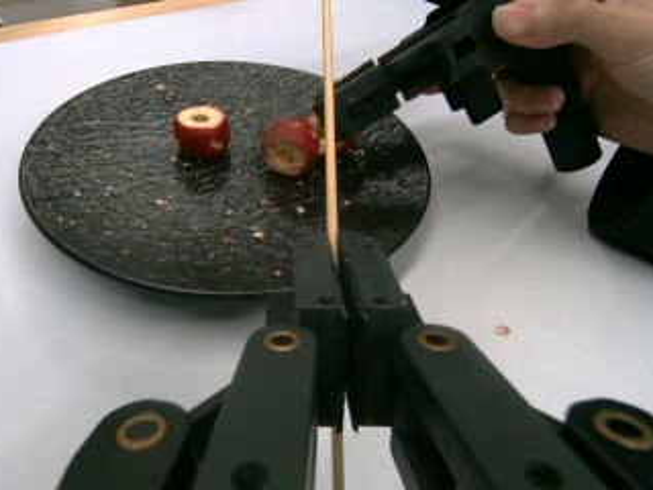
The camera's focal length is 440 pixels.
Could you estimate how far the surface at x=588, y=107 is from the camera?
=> It's about 0.249 m away.
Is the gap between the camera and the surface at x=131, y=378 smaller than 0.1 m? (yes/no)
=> no
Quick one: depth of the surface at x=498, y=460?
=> About 0.049 m.
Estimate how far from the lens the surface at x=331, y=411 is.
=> Depth: 0.079 m.
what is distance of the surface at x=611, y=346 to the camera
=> About 0.203 m.
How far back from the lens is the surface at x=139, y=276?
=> About 0.162 m.
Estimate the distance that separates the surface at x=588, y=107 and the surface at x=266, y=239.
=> Estimated: 0.189 m.
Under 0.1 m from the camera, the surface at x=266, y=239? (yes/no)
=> no
